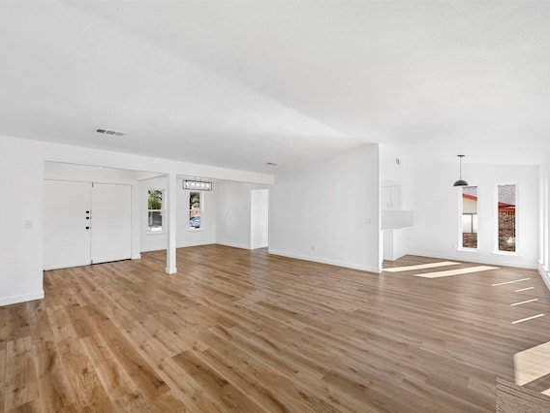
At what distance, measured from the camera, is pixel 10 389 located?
6.79 ft

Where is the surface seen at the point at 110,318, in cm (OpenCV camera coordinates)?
(-209, 142, 342)

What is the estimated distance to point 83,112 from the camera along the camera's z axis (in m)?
3.30

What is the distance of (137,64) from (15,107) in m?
1.78

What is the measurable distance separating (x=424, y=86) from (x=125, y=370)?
3.74m

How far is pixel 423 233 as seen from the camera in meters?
8.19

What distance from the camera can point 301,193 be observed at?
25.1ft

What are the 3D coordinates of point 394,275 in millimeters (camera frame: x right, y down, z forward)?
(2444, 1426, 5838)

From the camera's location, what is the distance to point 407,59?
2.24 m

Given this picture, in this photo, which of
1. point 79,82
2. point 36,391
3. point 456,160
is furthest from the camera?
point 456,160

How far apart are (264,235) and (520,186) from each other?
7.05m

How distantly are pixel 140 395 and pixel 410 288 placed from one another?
4440 mm

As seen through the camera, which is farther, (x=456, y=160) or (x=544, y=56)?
(x=456, y=160)

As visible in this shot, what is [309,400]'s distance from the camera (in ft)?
6.66

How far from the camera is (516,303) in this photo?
4.26m

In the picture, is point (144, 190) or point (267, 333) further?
point (144, 190)

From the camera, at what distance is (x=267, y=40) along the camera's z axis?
206 centimetres

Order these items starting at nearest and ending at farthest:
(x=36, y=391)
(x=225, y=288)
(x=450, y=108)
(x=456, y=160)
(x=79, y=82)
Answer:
(x=36, y=391), (x=79, y=82), (x=450, y=108), (x=225, y=288), (x=456, y=160)

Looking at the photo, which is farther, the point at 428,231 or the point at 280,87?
the point at 428,231

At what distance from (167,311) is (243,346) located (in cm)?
145

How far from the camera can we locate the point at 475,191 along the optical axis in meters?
7.69

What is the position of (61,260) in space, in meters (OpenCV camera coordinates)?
(-4.88, 1.23, 6.10)

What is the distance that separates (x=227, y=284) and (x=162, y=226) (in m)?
4.75
